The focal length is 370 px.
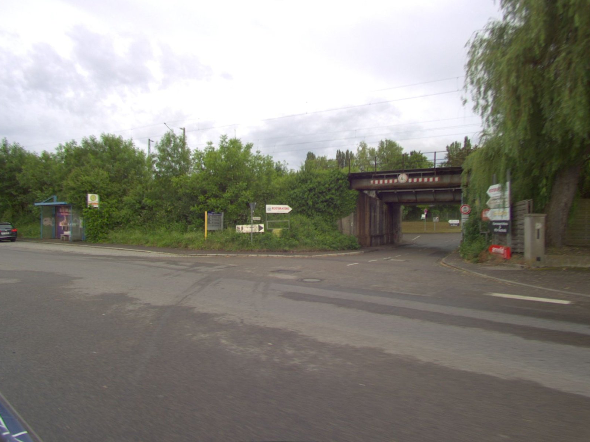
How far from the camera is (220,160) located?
75.5 ft

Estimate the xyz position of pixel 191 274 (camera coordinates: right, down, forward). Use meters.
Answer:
(-2.97, 1.50, 10.42)

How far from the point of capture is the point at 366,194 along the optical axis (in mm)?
30296

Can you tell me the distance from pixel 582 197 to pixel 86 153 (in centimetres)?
3360

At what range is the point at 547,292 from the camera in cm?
786

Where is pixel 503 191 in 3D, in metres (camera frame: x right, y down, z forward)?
(7.82, -1.09, 14.15)

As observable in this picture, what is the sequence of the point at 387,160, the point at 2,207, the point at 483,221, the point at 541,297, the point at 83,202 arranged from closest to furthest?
the point at 541,297
the point at 483,221
the point at 83,202
the point at 2,207
the point at 387,160

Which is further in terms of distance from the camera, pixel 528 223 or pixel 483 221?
pixel 483 221

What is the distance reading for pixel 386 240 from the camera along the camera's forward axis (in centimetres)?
3625

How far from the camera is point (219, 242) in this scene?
2042 cm

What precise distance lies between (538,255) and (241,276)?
989 centimetres

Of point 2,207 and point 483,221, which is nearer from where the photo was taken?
point 483,221

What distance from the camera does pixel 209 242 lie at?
20638 millimetres

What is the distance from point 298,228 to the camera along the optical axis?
22.3m

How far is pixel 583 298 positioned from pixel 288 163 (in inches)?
1264

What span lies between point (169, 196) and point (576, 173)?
827 inches

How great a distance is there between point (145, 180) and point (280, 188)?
9864 millimetres

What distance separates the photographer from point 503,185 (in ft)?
46.1

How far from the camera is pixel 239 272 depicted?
35.5 ft

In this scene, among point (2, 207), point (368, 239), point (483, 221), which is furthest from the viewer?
point (2, 207)

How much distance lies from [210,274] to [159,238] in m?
13.6

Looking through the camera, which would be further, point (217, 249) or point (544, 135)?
point (217, 249)

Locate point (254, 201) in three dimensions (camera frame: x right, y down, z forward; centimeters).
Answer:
(-267, -122, 2372)
